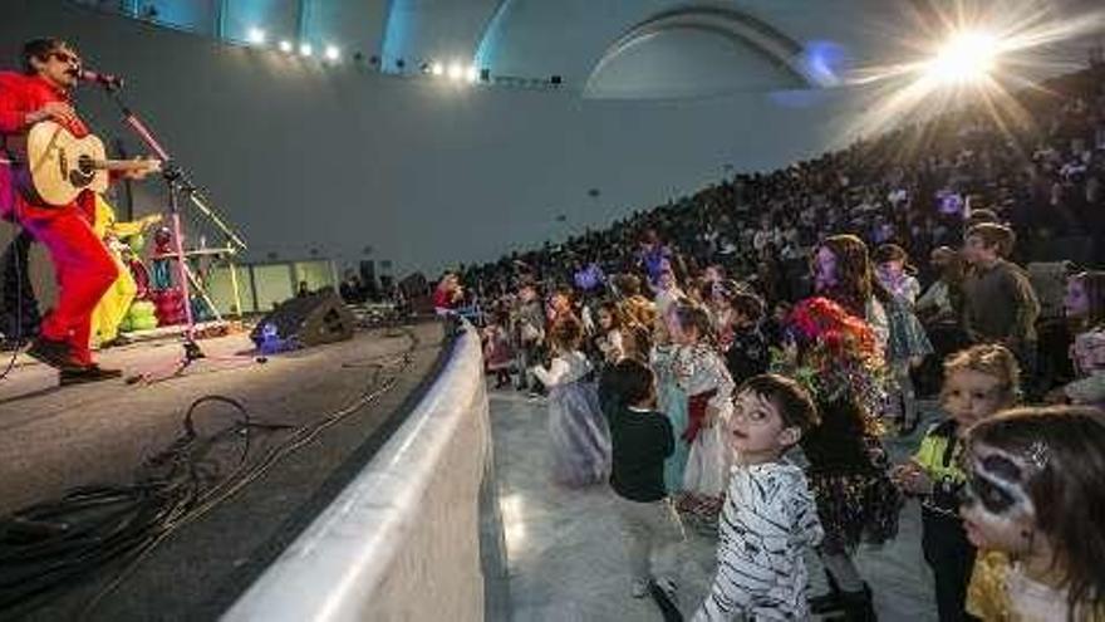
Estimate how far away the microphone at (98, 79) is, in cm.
454.3
